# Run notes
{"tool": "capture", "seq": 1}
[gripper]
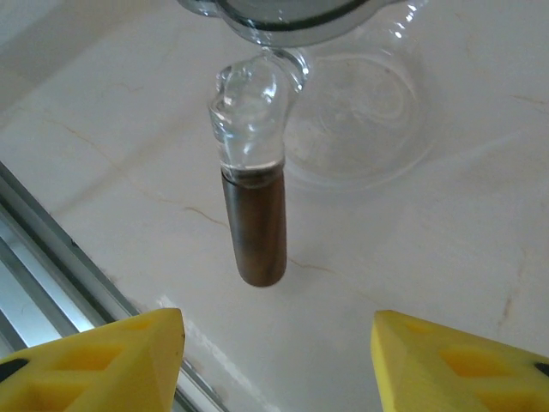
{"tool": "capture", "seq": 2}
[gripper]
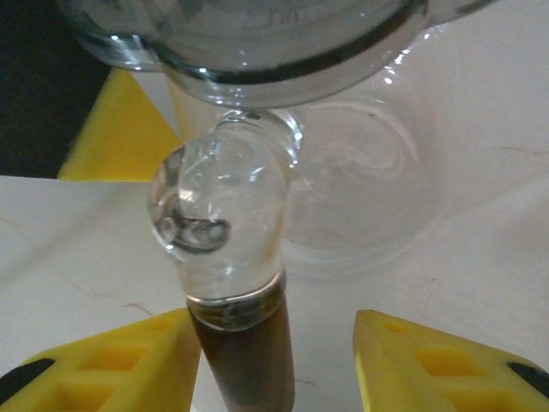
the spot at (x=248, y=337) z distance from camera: 85 mm
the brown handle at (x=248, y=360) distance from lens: 90 mm
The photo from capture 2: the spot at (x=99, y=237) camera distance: 182 mm
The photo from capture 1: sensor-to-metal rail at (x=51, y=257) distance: 223 mm
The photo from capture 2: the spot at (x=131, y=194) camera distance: 188 mm
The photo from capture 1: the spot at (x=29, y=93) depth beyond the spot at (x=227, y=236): 84 mm
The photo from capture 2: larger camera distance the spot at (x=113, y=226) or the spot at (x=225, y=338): the spot at (x=113, y=226)
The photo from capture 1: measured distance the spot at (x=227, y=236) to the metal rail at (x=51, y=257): 126 mm
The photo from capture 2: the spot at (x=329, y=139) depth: 173 mm
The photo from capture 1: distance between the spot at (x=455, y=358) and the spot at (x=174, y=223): 167 mm
